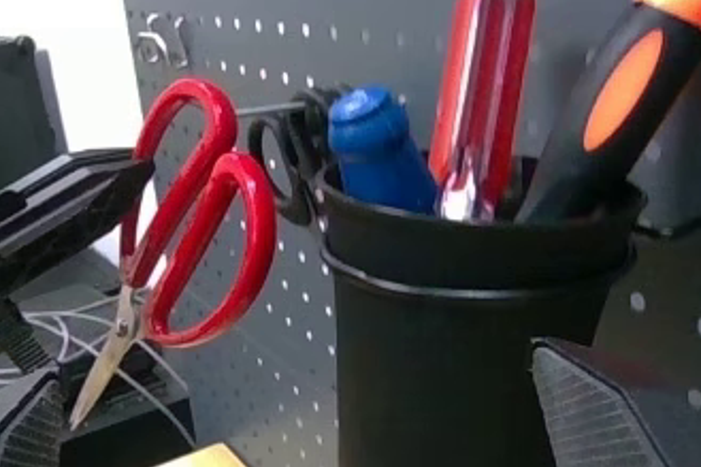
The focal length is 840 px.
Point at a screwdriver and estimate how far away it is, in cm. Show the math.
Pixel: (631, 84)
Opposite edges: (578, 79), (655, 128)
Apparent size = √((655 - 578)² + (128 - 79)²) = 91 px
Actual size ≈ 2.2 cm
Distance = focal length · actual size / apparent size = 840 · 2.2 / 91 = 20.3 cm
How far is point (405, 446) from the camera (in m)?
0.21
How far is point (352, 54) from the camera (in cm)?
35.0
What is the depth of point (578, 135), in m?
0.20
